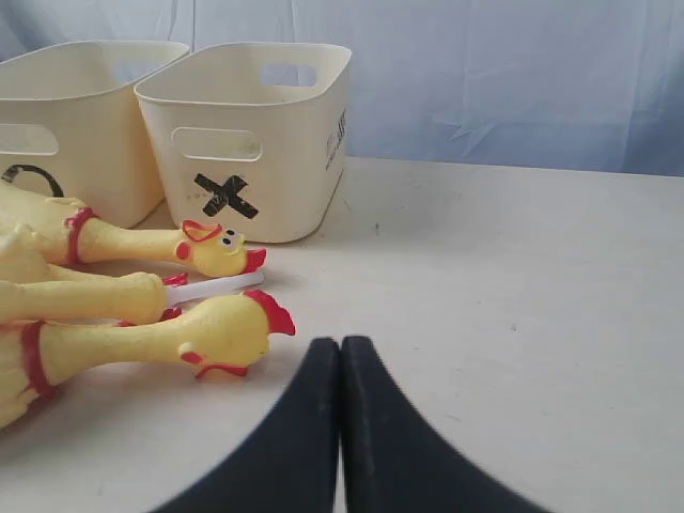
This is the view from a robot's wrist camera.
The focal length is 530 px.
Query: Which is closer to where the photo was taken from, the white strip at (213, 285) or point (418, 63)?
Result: The white strip at (213, 285).
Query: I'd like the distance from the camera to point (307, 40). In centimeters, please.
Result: Approximately 77.4cm.
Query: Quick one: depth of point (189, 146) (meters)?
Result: Maybe 0.479m.
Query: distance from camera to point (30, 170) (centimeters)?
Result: Estimated at 49.1cm.
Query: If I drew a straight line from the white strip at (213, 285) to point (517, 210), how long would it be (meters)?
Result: Looks like 0.327m.
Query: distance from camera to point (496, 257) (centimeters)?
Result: About 48.7cm.
